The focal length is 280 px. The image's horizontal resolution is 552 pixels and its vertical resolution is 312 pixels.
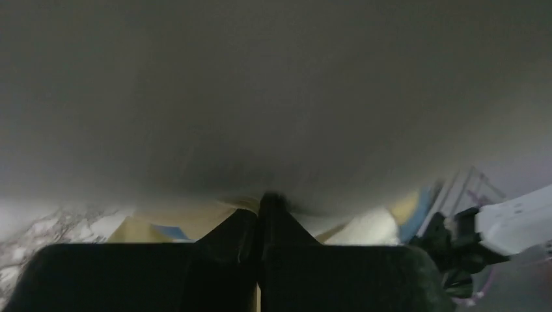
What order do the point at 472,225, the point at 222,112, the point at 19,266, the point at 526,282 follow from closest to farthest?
the point at 222,112
the point at 19,266
the point at 472,225
the point at 526,282

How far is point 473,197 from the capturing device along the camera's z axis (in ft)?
2.179

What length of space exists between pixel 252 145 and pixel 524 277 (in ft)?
2.499

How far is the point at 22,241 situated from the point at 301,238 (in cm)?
44.9

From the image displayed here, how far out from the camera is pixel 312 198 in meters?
0.133

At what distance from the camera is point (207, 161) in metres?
0.123

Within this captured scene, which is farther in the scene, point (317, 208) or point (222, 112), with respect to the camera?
point (317, 208)

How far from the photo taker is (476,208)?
1.501ft

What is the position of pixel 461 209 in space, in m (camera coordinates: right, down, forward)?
(0.411, 0.114, 0.629)

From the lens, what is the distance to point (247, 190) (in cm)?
13.1

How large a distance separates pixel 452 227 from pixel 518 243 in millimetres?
106

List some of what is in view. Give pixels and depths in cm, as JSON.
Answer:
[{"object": "shadowed pillow", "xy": [273, 97], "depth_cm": 11.0}]

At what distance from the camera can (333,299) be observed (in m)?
0.030

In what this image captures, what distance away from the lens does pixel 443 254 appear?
1.607ft

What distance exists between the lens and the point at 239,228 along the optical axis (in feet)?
0.295

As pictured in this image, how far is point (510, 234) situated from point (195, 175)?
461 mm

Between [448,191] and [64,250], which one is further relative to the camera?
[448,191]

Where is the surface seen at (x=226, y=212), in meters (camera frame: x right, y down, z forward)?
(-0.026, 0.026, 0.138)
